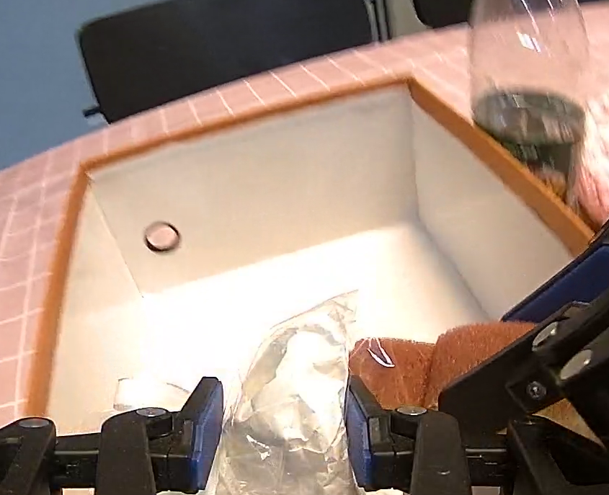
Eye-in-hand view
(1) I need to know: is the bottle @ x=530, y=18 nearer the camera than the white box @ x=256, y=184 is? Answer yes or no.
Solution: yes
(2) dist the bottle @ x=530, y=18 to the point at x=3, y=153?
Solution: around 1.957 meters
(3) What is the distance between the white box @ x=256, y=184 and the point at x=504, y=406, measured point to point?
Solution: around 0.246 meters
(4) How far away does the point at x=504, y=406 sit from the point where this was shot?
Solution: around 0.119 meters
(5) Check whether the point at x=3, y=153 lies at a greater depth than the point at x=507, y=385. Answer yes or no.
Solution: yes
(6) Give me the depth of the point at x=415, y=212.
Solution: around 0.371 meters
